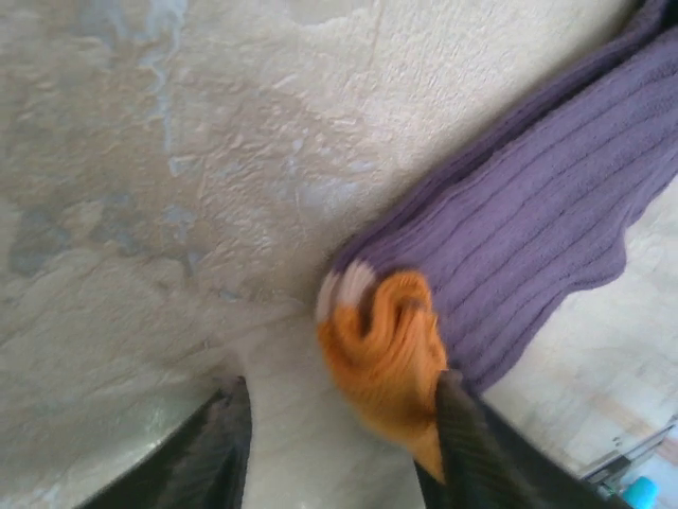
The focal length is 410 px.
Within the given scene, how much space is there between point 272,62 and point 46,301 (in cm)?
5.5

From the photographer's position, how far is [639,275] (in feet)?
0.744

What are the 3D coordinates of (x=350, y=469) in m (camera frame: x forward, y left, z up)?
(0.144, -0.005, -0.076)

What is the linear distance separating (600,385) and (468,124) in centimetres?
26.4

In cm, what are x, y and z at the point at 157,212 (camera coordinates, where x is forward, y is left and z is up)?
(7.1, 3.1, 0.7)

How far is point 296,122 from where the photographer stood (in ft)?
0.254

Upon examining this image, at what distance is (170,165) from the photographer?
0.069 m

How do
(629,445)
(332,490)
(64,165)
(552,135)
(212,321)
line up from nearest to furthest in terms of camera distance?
(64,165) → (212,321) → (552,135) → (332,490) → (629,445)

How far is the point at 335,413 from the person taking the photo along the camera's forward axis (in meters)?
0.125

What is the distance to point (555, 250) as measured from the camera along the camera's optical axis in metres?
0.146

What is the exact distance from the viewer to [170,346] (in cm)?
8.4

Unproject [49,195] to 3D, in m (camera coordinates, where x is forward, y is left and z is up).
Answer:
(0.061, 0.043, 0.008)

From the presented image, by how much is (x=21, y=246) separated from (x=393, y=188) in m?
0.073

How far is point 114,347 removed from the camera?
0.077 meters

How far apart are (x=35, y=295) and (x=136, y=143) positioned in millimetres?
29

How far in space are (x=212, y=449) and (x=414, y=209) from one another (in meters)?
0.069

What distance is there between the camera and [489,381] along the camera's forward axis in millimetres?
150

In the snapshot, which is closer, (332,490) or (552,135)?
(552,135)

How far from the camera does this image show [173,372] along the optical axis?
8.7 cm

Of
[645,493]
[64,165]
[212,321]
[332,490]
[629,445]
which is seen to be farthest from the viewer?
[645,493]

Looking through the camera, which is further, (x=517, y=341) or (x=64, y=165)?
(x=517, y=341)

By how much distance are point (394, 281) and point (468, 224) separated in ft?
0.102
